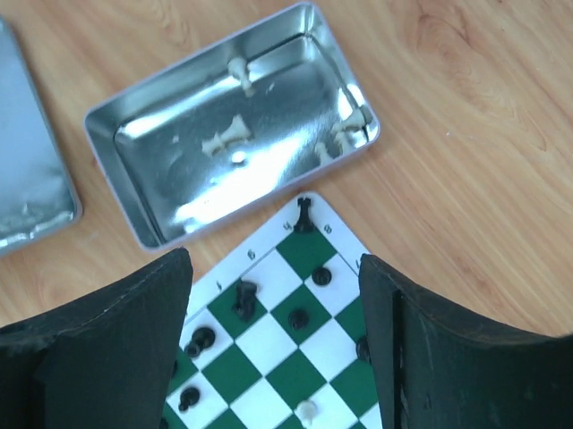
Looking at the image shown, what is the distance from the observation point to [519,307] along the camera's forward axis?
0.309 m

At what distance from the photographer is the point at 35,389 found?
0.057 meters

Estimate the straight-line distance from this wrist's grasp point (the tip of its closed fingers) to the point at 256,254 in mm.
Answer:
168

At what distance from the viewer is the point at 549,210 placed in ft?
1.019

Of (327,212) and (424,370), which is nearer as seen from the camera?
(424,370)

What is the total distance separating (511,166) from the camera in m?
0.313

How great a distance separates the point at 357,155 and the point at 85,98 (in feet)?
0.774

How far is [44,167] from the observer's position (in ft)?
1.057

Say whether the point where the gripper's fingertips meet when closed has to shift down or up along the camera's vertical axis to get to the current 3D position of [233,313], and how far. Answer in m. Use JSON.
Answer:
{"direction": "down", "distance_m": 0.064}

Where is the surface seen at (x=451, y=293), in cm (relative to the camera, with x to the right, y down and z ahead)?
(13.4, 6.4, 31.1)

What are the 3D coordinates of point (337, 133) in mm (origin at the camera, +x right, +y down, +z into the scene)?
(42, -65, 309)

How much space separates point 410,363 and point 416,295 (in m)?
0.019

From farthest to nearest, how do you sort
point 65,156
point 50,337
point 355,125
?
point 65,156, point 355,125, point 50,337

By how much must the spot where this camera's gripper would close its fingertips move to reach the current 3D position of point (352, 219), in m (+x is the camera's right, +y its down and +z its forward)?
(0.059, -0.013, 0.166)

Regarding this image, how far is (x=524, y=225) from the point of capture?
311 mm

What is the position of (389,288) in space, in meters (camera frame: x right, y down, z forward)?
(0.027, 0.019, 0.100)

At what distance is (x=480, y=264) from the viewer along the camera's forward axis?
311 mm

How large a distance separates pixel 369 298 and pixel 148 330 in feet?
0.218

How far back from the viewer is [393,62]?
1.048 ft

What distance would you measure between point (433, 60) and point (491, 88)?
2.08 inches

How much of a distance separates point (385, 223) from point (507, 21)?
0.654ft

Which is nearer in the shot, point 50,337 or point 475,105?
point 50,337

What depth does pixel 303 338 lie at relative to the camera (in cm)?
31.2

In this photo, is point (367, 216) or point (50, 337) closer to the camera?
point (50, 337)

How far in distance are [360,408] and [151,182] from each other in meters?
0.252

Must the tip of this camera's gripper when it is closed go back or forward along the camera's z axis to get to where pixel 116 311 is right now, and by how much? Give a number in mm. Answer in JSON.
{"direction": "back", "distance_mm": 62}

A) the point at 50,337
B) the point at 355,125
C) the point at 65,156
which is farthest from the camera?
the point at 65,156
